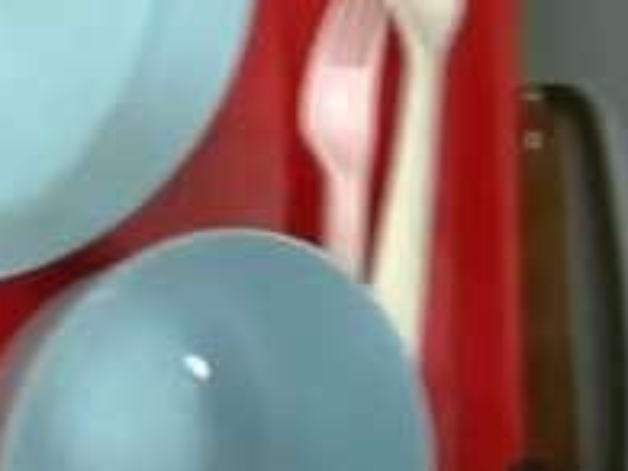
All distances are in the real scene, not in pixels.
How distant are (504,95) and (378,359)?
0.11 meters

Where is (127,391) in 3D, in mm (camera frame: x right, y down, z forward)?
(-49, 41, 278)

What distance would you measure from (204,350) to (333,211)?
0.06m

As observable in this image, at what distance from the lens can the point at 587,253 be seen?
0.37 meters

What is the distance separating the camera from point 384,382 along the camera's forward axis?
0.28m

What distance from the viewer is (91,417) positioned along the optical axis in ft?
0.89

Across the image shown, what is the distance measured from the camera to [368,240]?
1.078ft

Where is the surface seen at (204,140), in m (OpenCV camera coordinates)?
(-0.031, -0.026, 0.293)

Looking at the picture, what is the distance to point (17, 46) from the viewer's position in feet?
0.84

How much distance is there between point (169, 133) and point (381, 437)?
0.09 meters

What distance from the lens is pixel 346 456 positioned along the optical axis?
29.1 centimetres

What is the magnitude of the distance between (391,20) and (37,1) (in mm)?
117

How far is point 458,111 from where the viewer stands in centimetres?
34.5

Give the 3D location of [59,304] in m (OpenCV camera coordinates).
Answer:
(-0.058, 0.016, 0.237)

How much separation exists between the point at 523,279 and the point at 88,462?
0.17m

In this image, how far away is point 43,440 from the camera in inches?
10.33

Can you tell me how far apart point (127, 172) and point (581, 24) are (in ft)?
0.55

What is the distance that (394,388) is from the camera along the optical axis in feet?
0.92

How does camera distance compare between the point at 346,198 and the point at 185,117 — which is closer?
the point at 185,117
